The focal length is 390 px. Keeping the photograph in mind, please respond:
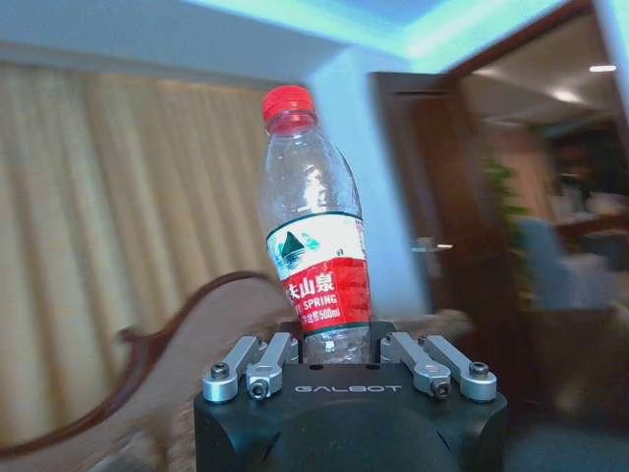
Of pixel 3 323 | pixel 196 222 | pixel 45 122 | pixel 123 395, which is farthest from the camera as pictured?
pixel 196 222

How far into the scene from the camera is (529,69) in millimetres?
2400

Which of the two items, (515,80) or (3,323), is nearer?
(3,323)

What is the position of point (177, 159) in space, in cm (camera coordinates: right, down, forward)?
(-85.9, -50.4, 237.9)

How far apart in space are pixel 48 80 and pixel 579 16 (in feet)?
9.421

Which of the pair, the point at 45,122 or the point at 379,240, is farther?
the point at 379,240

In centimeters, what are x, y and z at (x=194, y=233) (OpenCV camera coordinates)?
(-74.7, -4.9, 235.7)

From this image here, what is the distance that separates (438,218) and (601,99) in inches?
43.44

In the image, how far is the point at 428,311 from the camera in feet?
7.386

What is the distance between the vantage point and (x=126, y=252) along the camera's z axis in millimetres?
2050

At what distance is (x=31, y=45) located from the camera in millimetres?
1717

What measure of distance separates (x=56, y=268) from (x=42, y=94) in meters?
0.887

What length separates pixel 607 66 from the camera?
210.8 centimetres

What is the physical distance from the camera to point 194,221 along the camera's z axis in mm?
2371

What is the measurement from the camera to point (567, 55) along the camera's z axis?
7.347 feet

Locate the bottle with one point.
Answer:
(314, 265)

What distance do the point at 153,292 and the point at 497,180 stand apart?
2207 mm

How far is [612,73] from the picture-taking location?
2.098 meters
